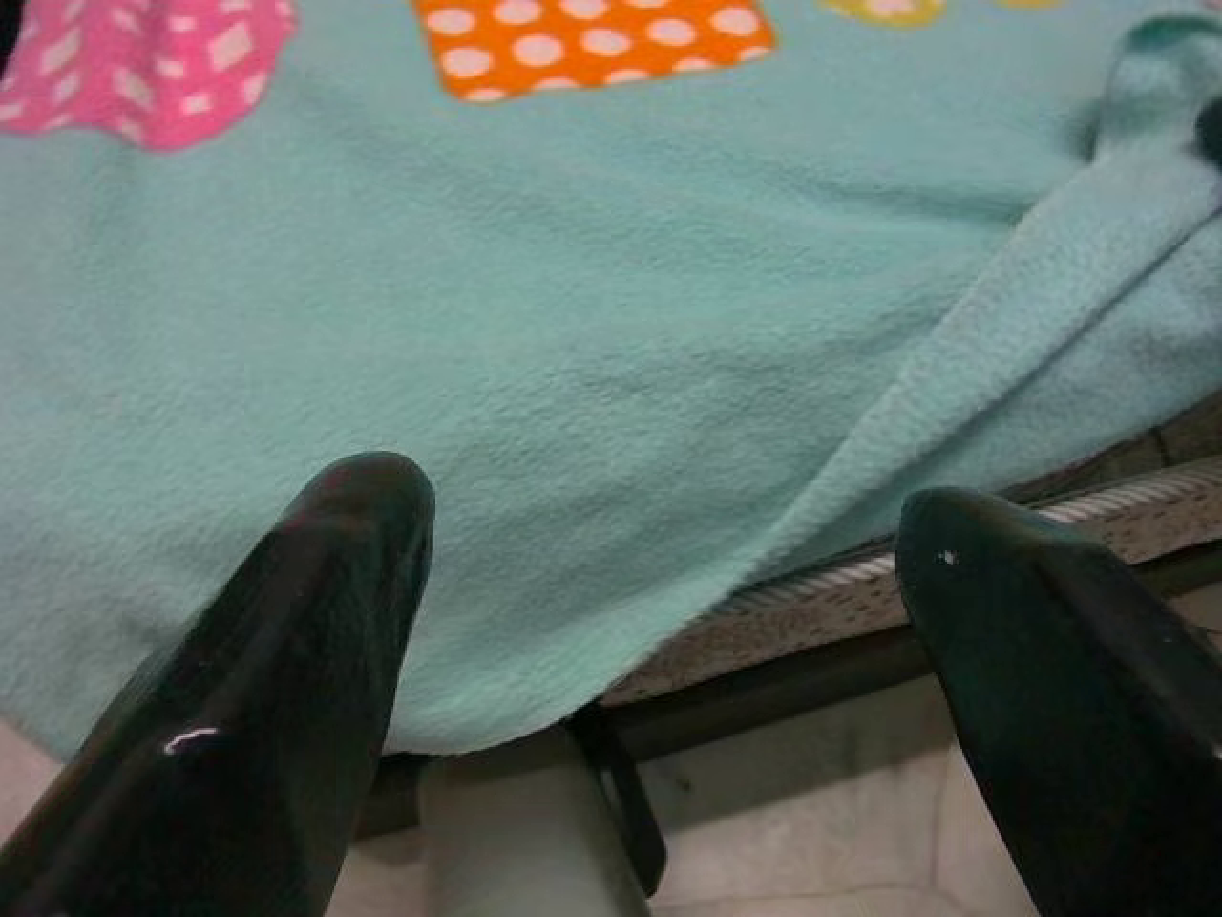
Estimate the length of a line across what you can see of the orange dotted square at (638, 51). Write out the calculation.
Physical size ≈ 12.9 cm
Endpoints: (432, 51), (772, 51)
Size in the image = 772 − 432 = 340 px
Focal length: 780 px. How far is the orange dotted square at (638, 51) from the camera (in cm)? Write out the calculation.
Distance from the camera = focal length × physical size / size in the image = 780 × 12.9 / 340 = 29.6 cm
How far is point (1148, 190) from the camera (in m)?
0.25
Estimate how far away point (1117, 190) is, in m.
0.25
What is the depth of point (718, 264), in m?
0.24
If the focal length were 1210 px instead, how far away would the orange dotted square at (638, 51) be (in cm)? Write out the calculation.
Distance from the camera = focal length × physical size / size in the image = 1210 × 12.9 / 340 = 45.9 cm
